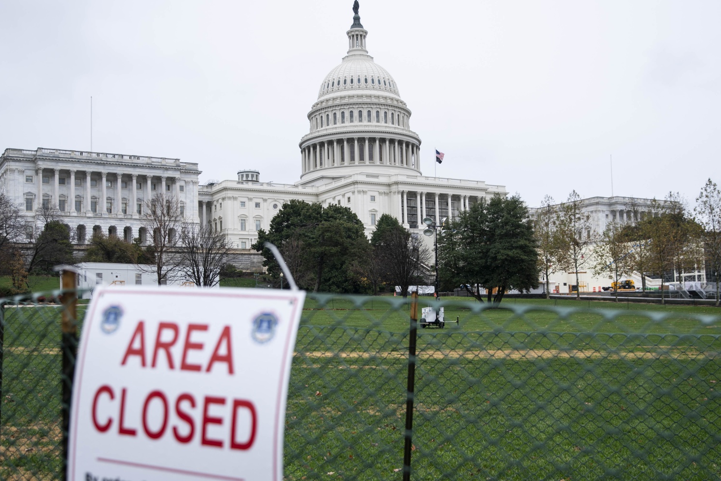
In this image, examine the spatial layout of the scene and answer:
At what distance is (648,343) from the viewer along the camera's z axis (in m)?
5.00

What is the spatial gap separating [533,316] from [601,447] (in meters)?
25.1

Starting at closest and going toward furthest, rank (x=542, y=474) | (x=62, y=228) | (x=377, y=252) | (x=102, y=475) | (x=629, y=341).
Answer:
1. (x=102, y=475)
2. (x=629, y=341)
3. (x=542, y=474)
4. (x=377, y=252)
5. (x=62, y=228)

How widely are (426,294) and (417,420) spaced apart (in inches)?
2369

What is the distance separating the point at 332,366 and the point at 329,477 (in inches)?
263

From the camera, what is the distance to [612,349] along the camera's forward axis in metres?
4.69

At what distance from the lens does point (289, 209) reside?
7271 centimetres

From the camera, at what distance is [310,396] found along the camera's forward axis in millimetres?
10457

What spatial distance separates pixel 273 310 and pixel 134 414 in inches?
27.1

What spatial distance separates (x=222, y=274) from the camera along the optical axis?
212 feet

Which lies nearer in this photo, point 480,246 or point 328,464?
point 328,464

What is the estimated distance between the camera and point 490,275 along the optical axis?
4842 centimetres

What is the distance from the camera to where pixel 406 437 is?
13.4 ft

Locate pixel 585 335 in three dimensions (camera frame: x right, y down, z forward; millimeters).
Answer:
(1594, 674, 4628)

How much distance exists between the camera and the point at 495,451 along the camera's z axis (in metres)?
7.03

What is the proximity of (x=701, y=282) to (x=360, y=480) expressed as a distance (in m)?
79.6

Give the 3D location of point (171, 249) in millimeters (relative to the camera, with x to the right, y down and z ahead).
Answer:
(-18541, 928, 65450)

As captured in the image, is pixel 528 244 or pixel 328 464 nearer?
pixel 328 464

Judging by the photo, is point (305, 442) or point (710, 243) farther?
point (710, 243)

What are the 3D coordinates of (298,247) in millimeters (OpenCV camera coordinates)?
(-5290, 643, 57081)

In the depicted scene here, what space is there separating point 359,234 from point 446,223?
14.3m

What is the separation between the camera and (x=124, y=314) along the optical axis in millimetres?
2657

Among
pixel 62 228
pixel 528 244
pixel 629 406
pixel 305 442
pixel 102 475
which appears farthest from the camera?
pixel 62 228
